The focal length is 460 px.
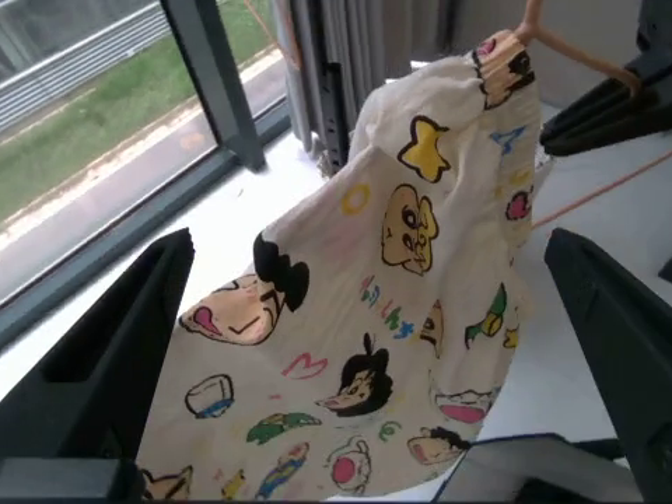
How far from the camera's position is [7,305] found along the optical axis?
1264mm

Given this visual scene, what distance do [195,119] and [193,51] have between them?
0.812ft

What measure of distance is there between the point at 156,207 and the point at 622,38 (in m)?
1.593

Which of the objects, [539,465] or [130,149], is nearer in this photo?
[539,465]

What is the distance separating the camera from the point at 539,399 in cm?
111.5

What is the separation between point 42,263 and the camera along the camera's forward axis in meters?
1.316

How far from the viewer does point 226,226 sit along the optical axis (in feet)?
4.824

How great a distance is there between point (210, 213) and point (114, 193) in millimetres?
299

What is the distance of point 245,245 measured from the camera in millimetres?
1406

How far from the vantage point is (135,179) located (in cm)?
144.2

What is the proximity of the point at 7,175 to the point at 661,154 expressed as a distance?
2.020 metres

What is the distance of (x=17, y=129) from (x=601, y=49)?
5.752ft

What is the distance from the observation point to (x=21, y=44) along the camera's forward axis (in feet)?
3.448

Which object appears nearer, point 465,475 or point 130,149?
point 465,475

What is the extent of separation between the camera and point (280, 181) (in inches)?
61.89

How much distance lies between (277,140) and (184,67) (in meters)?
0.414

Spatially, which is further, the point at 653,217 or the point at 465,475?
the point at 653,217

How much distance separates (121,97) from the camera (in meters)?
1.296

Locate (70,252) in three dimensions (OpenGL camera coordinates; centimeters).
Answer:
(-80.7, -0.3, -135.9)

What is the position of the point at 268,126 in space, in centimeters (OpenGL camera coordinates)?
(-25.0, 45.5, -165.5)

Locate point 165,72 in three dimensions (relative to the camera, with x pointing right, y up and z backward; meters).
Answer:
(-0.520, 0.547, -1.373)
